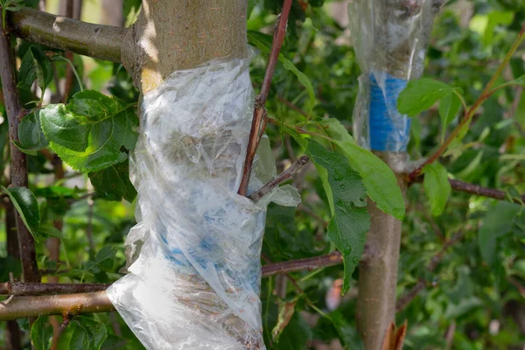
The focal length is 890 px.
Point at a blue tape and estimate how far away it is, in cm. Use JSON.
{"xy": [388, 115], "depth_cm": 55.7}
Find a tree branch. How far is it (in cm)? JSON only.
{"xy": [67, 33], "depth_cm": 48.2}
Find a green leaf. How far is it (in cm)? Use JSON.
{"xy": [343, 205], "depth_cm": 46.1}
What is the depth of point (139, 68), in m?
0.468
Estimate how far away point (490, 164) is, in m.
0.707
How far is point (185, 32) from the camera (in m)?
0.456
